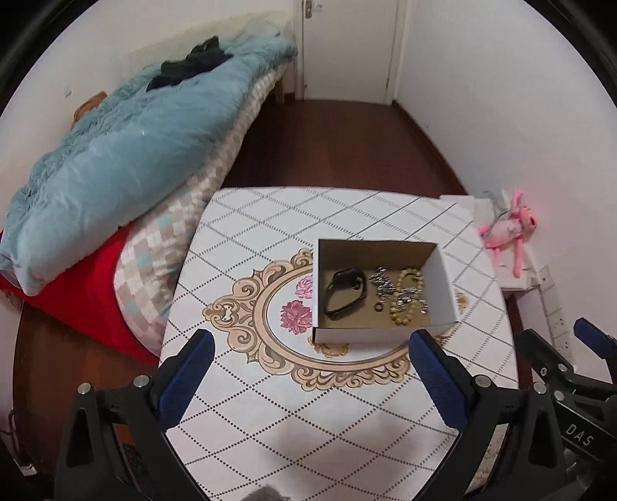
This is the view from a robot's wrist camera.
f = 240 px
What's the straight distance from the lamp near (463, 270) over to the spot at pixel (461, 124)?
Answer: no lamp visible
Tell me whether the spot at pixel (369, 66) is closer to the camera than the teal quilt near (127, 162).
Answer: nope
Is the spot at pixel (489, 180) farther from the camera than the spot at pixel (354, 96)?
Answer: nope
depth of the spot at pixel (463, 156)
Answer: 994 mm
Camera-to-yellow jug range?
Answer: yellow jug not found
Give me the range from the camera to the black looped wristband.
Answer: 332 mm
